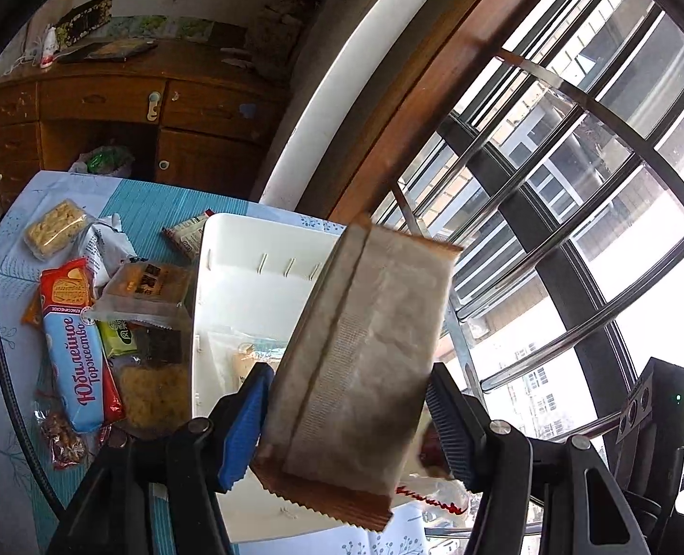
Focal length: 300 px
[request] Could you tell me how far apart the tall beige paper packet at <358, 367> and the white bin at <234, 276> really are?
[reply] I get 12.2 inches.
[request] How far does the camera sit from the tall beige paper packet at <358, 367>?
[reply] The tall beige paper packet at <358, 367> sits about 4.0 inches away.
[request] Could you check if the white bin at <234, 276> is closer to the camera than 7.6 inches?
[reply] No
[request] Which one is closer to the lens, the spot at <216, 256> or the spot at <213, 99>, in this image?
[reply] That would be the spot at <216, 256>.
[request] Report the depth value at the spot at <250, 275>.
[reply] It's roughly 15.1 inches from the lens.
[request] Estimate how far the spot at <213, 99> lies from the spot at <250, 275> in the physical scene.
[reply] Roughly 23.6 inches in a straight line.
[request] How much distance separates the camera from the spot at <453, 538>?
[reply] Its depth is about 12.1 inches.
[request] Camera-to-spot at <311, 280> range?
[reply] Maybe 16.8 inches.
